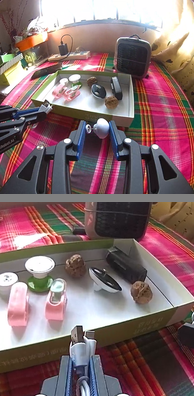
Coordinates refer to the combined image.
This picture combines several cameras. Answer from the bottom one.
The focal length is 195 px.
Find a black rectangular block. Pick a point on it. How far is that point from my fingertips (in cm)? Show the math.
Where the fingertips would meet: at (78, 362), depth: about 13.1 cm
Black rectangular block: at (125, 266), depth: about 24.8 cm
Ahead = object depth - fingertip depth = 24.8 - 13.1 = 11.7 cm
Right of the fingertips: about 6.2 cm
Down from the fingertips: about -9.5 cm
Distance = sqrt(ahead^2 + right^2 + down^2) = sqrt(11.7^2 + 6.2^2 + (-9.5)^2) = 16.3 cm
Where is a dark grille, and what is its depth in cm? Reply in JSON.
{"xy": [118, 206], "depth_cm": 28.1}
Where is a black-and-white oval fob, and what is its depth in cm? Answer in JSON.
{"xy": [105, 283], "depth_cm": 22.0}
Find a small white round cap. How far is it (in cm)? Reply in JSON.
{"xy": [6, 283], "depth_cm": 20.9}
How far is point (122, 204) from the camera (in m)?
0.280
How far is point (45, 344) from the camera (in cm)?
14.5
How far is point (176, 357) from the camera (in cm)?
18.6
